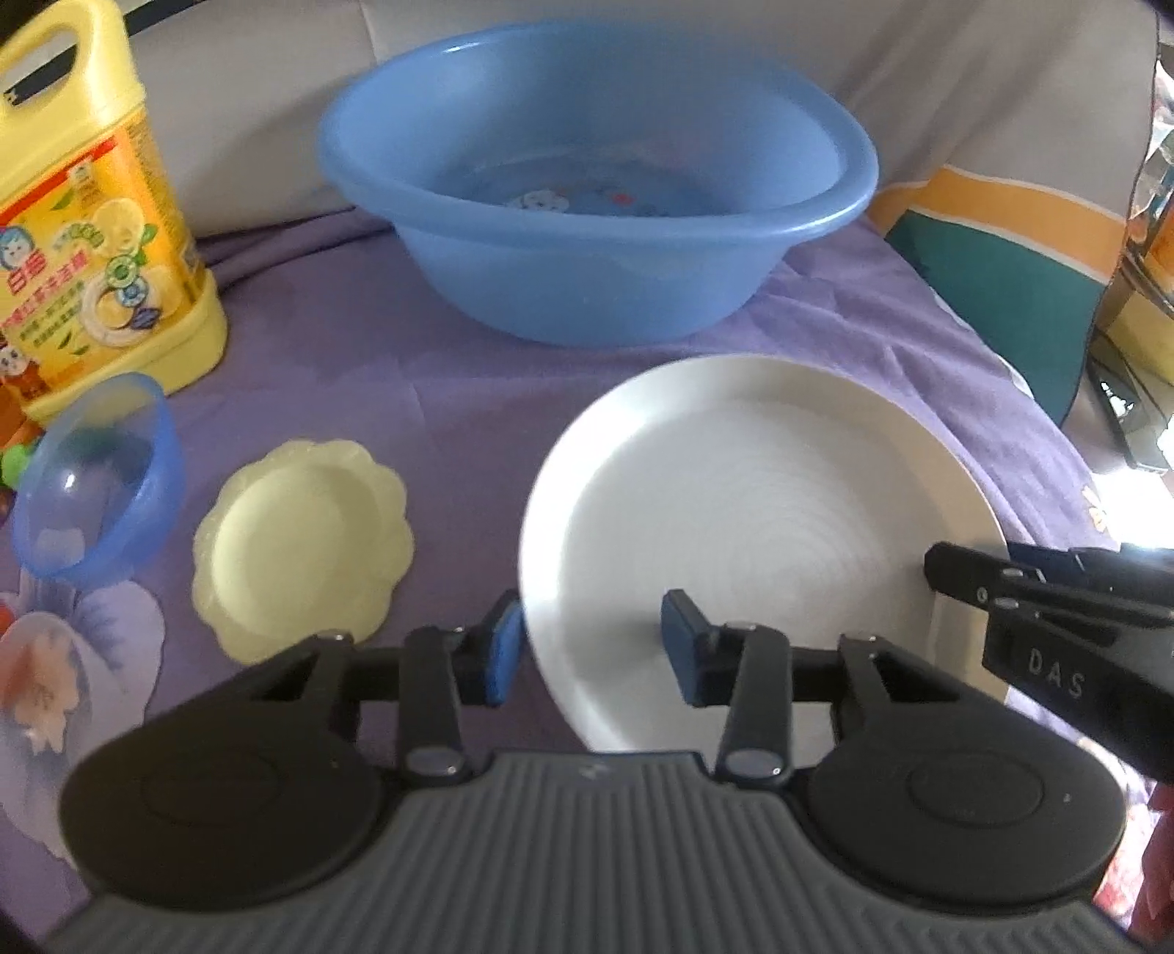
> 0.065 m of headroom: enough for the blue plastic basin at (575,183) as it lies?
No.
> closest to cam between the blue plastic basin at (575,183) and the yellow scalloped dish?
The yellow scalloped dish.
